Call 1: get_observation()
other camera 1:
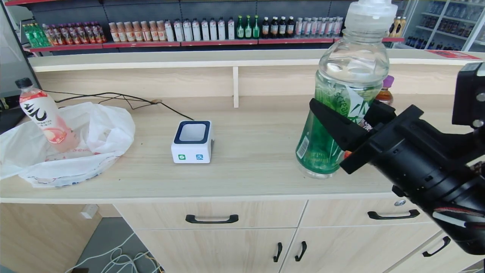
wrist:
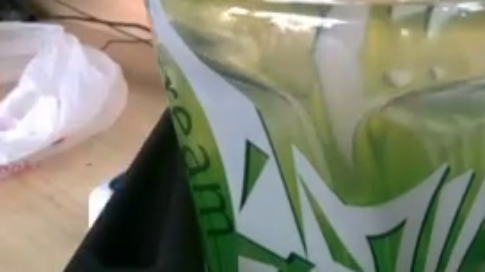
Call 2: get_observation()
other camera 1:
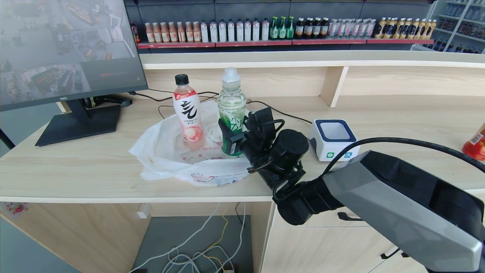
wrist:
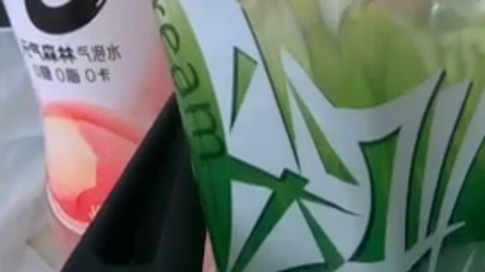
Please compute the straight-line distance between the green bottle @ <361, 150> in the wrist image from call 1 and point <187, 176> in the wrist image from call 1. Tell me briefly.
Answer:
Roughly 33 millimetres in a straight line.
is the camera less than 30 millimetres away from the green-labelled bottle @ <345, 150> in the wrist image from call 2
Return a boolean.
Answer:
False
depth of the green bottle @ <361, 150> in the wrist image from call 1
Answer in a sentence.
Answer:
The green bottle @ <361, 150> in the wrist image from call 1 sits about 78 millimetres away.
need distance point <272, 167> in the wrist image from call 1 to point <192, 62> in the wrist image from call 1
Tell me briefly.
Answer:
18 millimetres or so.
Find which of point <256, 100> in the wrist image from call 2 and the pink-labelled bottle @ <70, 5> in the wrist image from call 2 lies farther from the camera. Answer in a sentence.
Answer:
The pink-labelled bottle @ <70, 5> in the wrist image from call 2 is further.
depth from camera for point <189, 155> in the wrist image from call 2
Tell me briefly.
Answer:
Approximately 103 millimetres.
